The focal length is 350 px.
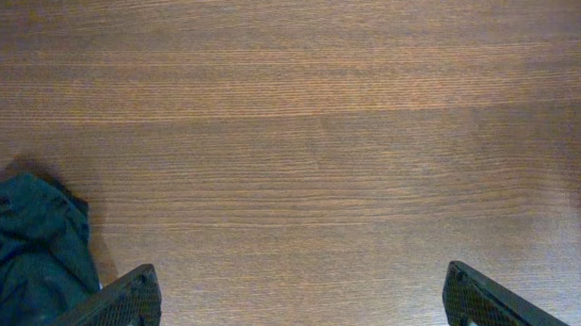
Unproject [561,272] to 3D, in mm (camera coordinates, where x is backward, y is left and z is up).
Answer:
(-309, -252, -102)

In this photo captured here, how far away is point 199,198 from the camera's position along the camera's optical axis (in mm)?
328

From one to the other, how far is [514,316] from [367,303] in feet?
0.891

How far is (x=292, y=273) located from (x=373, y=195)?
0.104 meters

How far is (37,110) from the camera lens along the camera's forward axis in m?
0.340

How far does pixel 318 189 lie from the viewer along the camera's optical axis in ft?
1.061

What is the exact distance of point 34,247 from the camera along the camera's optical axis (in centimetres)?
31.2

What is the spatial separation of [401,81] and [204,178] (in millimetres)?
209

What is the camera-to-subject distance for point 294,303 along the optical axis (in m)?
0.318

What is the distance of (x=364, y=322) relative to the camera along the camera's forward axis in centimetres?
31.4

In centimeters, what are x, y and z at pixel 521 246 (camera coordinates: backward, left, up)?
(-31.2, -21.6, -7.8)

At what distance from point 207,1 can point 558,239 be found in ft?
1.327

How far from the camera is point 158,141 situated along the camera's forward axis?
1.092ft

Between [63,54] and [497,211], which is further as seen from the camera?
[63,54]

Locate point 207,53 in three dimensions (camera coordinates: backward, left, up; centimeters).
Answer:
(-33.6, 8.0, 10.6)

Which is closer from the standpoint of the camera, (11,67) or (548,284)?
(548,284)

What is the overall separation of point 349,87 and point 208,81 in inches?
5.31

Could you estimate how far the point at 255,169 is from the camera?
0.327 m

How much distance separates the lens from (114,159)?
333mm

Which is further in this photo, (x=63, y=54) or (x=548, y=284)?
(x=63, y=54)

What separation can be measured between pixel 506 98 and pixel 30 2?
1.560ft
